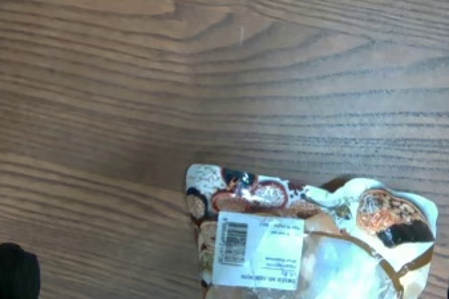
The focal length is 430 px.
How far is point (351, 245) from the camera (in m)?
0.25
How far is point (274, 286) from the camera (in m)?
0.24
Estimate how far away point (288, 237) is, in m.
0.24
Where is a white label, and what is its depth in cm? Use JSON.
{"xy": [258, 241], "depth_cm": 24.2}
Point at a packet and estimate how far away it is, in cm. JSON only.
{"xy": [314, 254], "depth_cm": 25.0}
